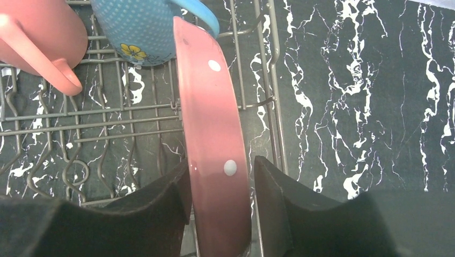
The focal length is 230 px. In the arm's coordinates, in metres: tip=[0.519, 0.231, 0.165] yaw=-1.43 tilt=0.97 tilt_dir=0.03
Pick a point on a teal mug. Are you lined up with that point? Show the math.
Teal mug: at (142, 27)
Going straight down, the gripper lands at: (224, 160)
Offset right in the image: about -0.063 m
Offset up in the image: about 0.113 m
Image right, in the arm's axes = (cos(yaw), sin(yaw)) = (cos(-1.43), sin(-1.43)) = (0.140, -0.990)
Image up, in the arm's axes = (-sin(yaw), cos(yaw)) = (0.990, 0.140)
Move = offset right * image right + offset up * image up = -0.063 * (0.140, -0.990) + 0.113 * (0.990, 0.140) = (0.103, 0.078) m
New position = tip + move = (0.519, 0.231) + (0.103, 0.078) = (0.622, 0.309) m
Distance to move = sqrt(0.103^2 + 0.078^2) = 0.129 m
Lined up (within 0.02 m)? 0.129 >= 0.02, so no
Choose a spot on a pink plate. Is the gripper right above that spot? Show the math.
Pink plate: at (212, 117)
Going straight down, the gripper lands at: (224, 160)
Offset right in the image: about -0.012 m
Offset up in the image: about 0.021 m
Image right, in the arm's axes = (cos(yaw), sin(yaw)) = (cos(-1.43), sin(-1.43)) = (0.140, -0.990)
Image up, in the arm's axes = (-sin(yaw), cos(yaw)) = (0.990, 0.140)
Move = offset right * image right + offset up * image up = -0.012 * (0.140, -0.990) + 0.021 * (0.990, 0.140) = (0.019, 0.015) m
New position = tip + move = (0.519, 0.231) + (0.019, 0.015) = (0.538, 0.246) m
Distance to move = sqrt(0.019^2 + 0.015^2) = 0.024 m
Lined up (within 0.02 m)? 0.024 >= 0.02, so no
